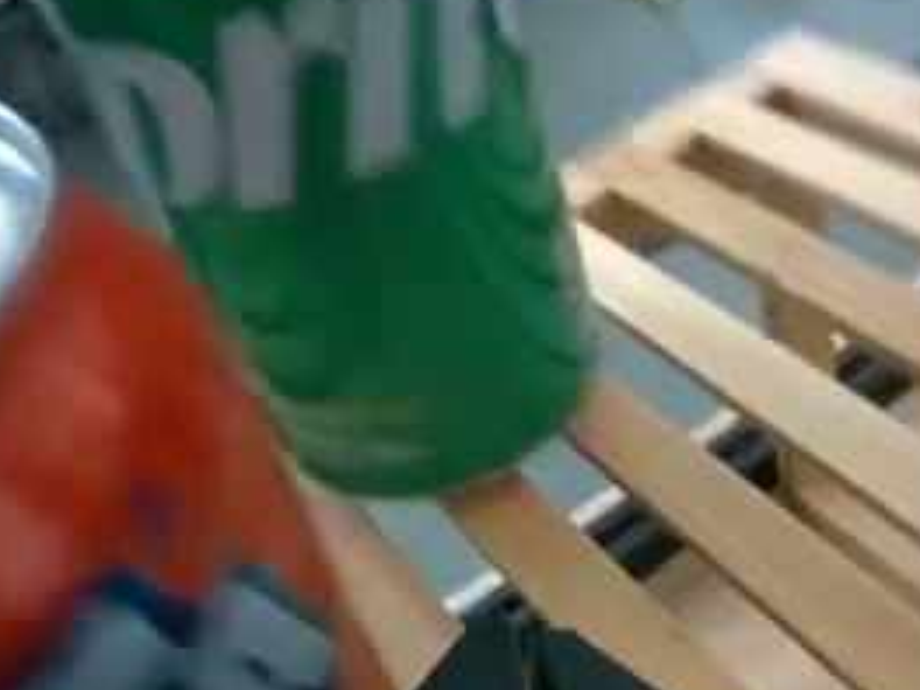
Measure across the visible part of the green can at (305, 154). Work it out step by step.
Physical size ≈ 6.0 cm
Opposite edges: (139, 187), (537, 109)
Size in pixels = √((537 − 139)² + (187 − 109)²) = 406 px
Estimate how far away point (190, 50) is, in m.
0.14
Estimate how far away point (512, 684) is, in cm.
9.0
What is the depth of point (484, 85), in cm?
16.0
